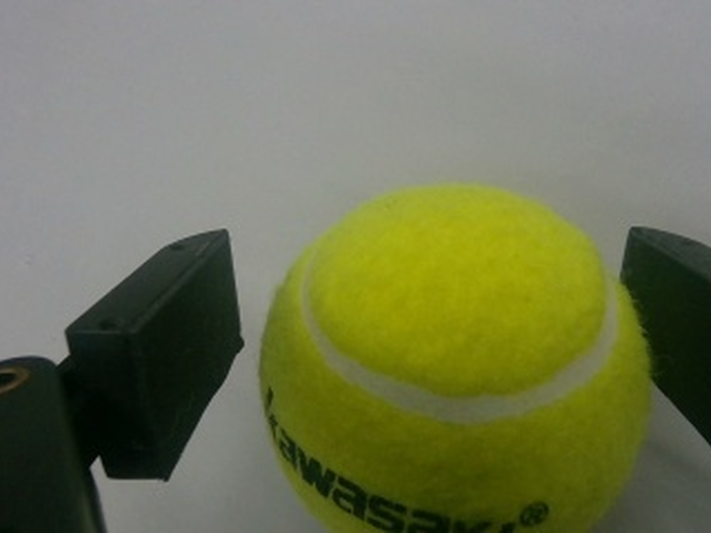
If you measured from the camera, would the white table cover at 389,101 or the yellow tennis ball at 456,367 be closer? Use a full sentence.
Comparing the white table cover at 389,101 and the yellow tennis ball at 456,367, the smaller distance from the camera belongs to the yellow tennis ball.

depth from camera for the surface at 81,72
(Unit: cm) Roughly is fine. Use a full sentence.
In camera coordinates, the surface at 81,72 has a depth of 21 centimetres.

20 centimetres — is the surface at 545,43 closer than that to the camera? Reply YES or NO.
YES

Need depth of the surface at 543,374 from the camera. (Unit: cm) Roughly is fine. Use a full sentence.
The camera sees the surface at 543,374 at a depth of 6 centimetres.

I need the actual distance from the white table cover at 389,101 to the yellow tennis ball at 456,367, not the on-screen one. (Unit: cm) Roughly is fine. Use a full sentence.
Measured point to point, the white table cover at 389,101 and the yellow tennis ball at 456,367 are 12 centimetres apart.

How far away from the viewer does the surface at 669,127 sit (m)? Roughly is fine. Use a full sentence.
The surface at 669,127 sits 0.12 metres from the camera.

